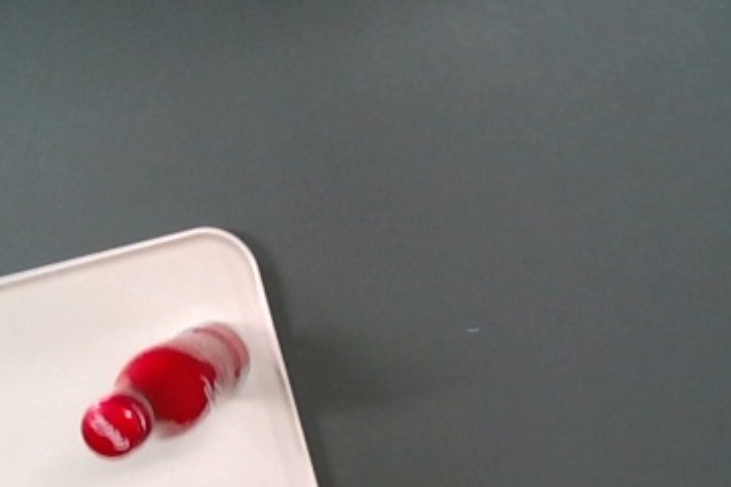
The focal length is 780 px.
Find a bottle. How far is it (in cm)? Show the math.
Position in the image: (172, 384)
Edges: (144, 351), (183, 429)
Span in pixels = sqrt((183 - 144)^2 + (429 - 351)^2) = 87 px
Physical span: about 4.7 cm
Depth = focal length * physical span / span in pixels = 780 * 4.7 / 87 = 42.1 cm
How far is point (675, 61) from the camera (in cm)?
51.0
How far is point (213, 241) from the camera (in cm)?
52.4
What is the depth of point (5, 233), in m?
0.523
